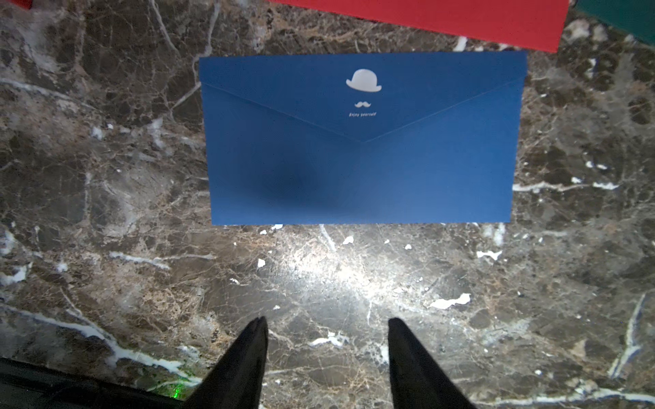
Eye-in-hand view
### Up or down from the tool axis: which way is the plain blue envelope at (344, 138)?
Up.

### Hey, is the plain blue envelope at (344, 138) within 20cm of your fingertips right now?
Yep.

